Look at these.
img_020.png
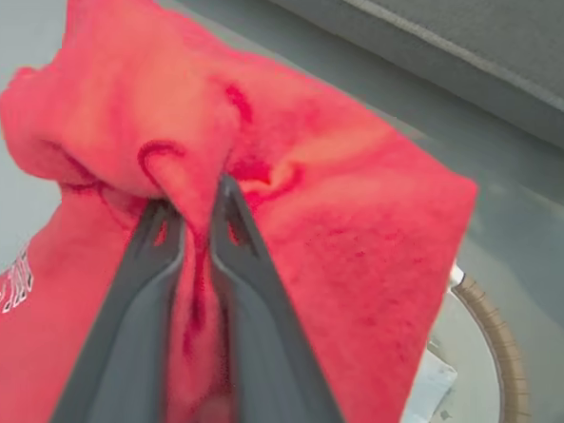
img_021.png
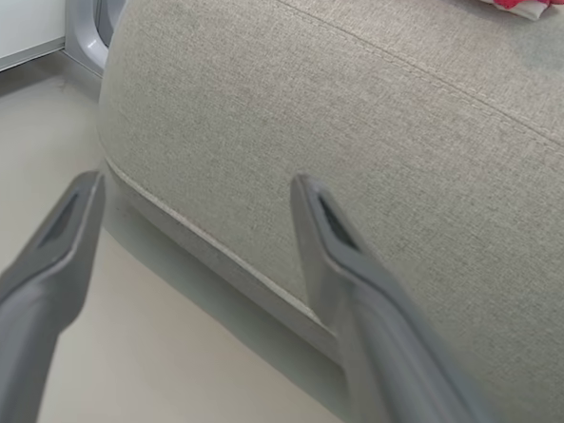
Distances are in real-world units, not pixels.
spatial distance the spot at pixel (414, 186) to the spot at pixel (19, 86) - 23 inches
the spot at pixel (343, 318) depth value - 3 inches
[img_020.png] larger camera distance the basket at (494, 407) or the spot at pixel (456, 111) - the spot at pixel (456, 111)
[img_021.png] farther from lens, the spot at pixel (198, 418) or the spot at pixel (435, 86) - the spot at pixel (198, 418)
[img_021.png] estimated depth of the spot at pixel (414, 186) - 12 inches
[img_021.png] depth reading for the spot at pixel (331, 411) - 19 inches
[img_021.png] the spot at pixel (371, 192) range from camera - 13 inches
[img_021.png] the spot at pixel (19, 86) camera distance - 24 inches
